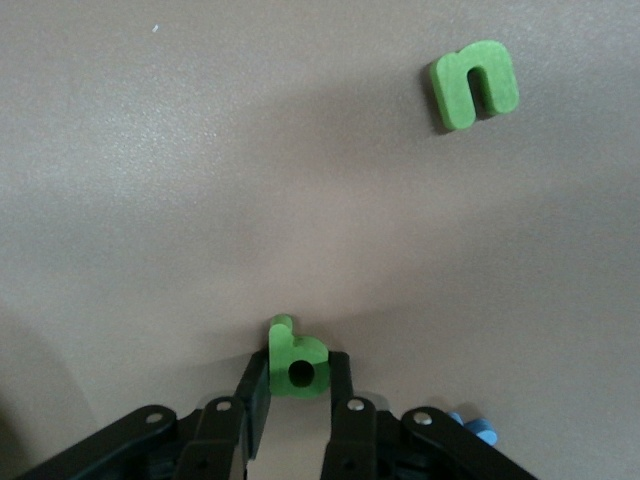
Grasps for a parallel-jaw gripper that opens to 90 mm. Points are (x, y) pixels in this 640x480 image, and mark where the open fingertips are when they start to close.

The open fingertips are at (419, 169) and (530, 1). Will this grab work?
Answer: Yes

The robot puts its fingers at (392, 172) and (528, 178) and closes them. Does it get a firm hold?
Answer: No

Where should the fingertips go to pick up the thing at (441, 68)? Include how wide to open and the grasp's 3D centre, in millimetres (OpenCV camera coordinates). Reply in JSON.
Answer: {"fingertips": [[402, 112], [539, 59]], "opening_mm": 47, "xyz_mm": [49, -52, 128]}

